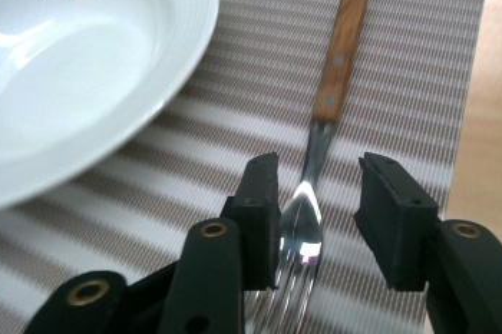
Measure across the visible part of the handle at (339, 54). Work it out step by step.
Real span ≈ 1.5 cm
Opposite edges: (327, 52), (353, 58)
Span in the image = √((353 − 327)² + (58 − 52)²) = 27 px
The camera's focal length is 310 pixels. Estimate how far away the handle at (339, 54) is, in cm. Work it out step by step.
Distance from the camera = focal length × real span / span in the image = 310 × 1.5 / 27 = 17.2 cm
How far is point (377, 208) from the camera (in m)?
0.09
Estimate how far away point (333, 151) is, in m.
0.15
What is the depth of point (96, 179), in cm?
16.0
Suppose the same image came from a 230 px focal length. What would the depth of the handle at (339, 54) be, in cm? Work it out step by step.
Distance from the camera = focal length × real span / span in the image = 230 × 1.5 / 27 = 12.8 cm
